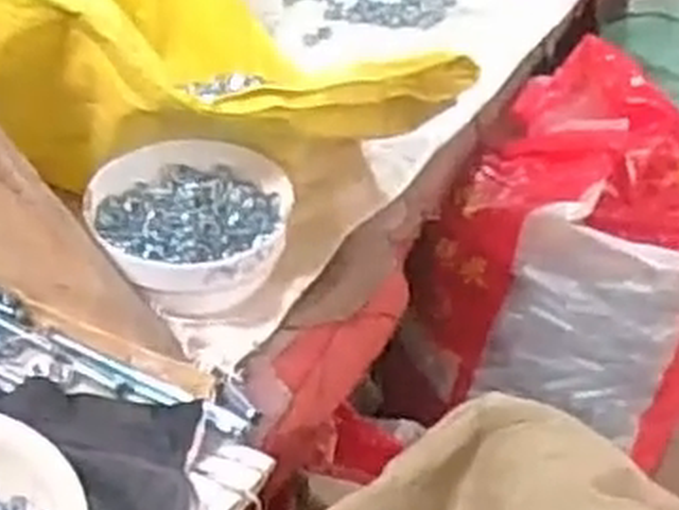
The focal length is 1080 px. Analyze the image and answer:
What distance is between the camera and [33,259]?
0.643m

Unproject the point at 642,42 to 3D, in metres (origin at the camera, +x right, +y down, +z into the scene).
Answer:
(0.350, -0.247, 1.321)

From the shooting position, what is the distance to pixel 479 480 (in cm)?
59.0

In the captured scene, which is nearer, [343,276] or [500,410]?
[500,410]

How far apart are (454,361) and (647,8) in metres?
0.560

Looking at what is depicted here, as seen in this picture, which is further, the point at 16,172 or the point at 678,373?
the point at 678,373

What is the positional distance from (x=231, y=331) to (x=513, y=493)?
0.208 meters

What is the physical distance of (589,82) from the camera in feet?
3.258

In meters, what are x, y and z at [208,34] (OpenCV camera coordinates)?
(-0.121, -0.202, 0.996)

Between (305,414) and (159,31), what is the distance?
0.488 meters

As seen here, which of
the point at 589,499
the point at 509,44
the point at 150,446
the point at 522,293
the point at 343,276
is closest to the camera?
the point at 589,499

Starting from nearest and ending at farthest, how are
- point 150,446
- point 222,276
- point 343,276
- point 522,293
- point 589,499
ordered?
point 589,499 → point 150,446 → point 222,276 → point 343,276 → point 522,293

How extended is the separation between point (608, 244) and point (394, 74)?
0.810ft

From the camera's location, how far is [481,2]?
116.8 cm

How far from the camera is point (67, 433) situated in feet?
1.901

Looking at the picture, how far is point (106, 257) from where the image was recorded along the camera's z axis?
62.8cm

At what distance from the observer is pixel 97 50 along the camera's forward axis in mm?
661

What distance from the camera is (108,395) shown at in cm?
62.4

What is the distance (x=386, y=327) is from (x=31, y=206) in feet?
0.806

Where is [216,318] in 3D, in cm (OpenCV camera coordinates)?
(-7.8, 4.0, 68.2)

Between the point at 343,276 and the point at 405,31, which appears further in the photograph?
the point at 405,31

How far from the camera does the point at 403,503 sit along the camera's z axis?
0.580m

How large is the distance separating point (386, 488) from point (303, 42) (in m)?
0.593
